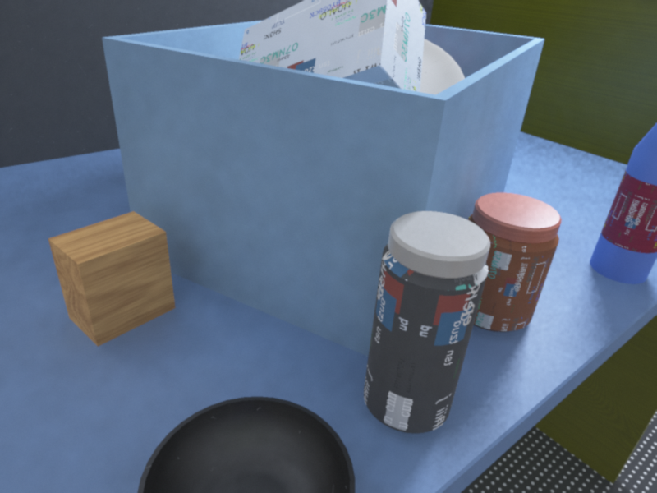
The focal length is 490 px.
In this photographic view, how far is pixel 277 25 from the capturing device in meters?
0.444

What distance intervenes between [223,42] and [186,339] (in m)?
0.319

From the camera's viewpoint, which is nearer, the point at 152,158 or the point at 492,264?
the point at 492,264

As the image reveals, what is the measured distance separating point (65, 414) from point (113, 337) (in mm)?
80

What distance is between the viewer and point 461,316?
29.3 cm

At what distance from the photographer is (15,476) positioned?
11.94 inches

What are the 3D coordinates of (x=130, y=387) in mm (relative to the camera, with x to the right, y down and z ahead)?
(-150, 107, 370)

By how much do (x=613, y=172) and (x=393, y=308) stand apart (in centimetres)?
73.0

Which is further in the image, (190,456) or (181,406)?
(181,406)

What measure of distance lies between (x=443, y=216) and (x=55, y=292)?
0.371 m

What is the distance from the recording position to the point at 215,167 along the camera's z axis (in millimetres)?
409

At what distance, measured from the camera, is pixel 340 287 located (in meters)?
0.397

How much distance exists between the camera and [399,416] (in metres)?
0.336

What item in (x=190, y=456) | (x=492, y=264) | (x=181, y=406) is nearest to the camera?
(x=190, y=456)

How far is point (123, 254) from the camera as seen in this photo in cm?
39.0

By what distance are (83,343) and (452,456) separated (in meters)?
0.305

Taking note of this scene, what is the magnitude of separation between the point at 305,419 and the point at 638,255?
413 millimetres

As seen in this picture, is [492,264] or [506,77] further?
[506,77]

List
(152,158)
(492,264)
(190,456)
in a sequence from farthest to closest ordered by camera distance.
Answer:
(152,158), (492,264), (190,456)

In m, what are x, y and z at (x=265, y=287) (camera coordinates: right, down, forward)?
(-0.057, 0.037, 0.441)

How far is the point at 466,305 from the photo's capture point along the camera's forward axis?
0.290 m

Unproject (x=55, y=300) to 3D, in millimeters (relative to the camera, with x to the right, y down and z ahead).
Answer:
(-254, 50, 453)

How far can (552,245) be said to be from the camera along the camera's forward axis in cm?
41.1
